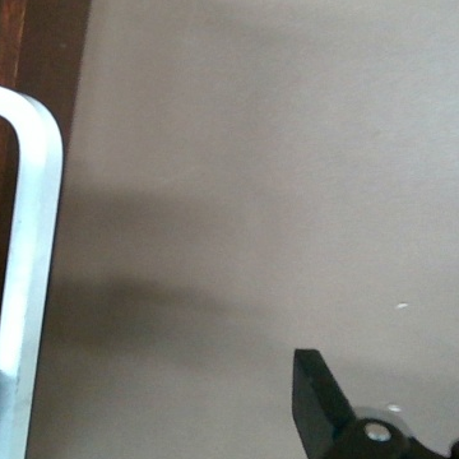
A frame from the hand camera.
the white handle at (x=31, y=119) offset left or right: 2.9 centimetres left.
